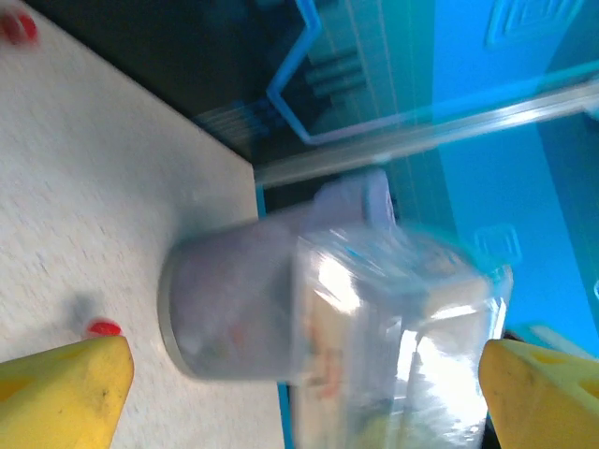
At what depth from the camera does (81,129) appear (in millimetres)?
396

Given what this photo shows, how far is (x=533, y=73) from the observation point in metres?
0.643

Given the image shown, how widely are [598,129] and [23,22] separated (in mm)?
897

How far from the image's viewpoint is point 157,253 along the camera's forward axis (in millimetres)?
476

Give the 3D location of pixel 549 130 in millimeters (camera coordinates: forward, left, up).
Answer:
(719, -499, 187)

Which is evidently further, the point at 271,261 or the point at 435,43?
the point at 435,43

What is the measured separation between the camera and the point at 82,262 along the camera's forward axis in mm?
365

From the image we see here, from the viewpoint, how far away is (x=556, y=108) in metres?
0.708

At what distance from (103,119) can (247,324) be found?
0.296 metres

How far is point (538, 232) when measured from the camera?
69.4 cm

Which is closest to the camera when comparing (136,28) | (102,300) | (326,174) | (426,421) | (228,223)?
(426,421)

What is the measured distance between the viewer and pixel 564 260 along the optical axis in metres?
0.672

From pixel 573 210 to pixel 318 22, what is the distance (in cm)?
58.9

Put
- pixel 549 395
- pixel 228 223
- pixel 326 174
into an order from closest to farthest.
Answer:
pixel 549 395 → pixel 228 223 → pixel 326 174

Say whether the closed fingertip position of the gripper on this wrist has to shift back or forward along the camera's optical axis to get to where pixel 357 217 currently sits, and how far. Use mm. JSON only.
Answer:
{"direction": "forward", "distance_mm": 296}

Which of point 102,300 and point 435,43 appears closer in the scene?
point 102,300

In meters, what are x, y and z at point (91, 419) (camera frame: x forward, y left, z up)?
(0.077, 0.045, -0.042)

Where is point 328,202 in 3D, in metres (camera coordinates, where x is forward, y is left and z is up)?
(0.408, -0.032, 0.024)

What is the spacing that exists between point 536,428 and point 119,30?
503mm

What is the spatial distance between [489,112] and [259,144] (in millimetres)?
475

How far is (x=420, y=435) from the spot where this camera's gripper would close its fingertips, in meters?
0.146

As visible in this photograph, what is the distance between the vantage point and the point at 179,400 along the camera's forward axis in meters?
0.458

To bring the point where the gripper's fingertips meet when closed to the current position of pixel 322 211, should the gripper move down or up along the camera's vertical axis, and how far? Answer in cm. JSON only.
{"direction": "up", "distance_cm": 4.8}

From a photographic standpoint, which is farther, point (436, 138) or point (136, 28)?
point (436, 138)

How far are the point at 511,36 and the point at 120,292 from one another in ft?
2.092

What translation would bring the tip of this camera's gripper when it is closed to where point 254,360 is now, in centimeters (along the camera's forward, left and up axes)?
(32.5, 5.3, -12.3)

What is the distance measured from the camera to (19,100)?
0.334 meters
